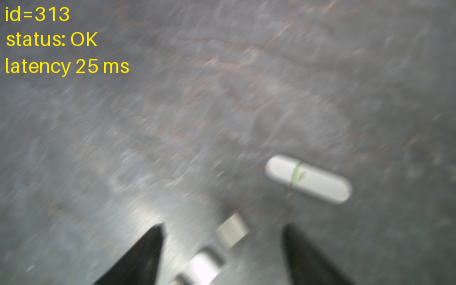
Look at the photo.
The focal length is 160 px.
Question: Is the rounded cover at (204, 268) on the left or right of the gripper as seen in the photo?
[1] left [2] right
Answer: 1

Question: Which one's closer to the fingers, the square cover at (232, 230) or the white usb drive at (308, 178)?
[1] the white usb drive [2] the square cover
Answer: 2

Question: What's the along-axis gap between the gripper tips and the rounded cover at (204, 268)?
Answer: 0.006 metres

